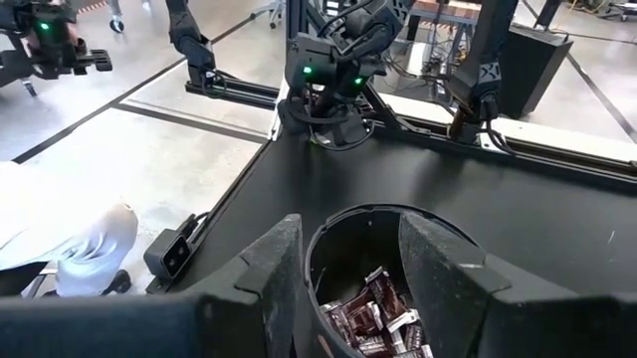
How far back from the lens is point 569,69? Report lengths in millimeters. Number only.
3286
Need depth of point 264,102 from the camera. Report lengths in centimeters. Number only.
74.7
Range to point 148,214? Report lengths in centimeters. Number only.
151.7
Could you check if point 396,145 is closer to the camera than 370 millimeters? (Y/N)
N.
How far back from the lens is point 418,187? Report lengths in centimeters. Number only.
57.2
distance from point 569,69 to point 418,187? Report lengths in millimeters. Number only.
3801
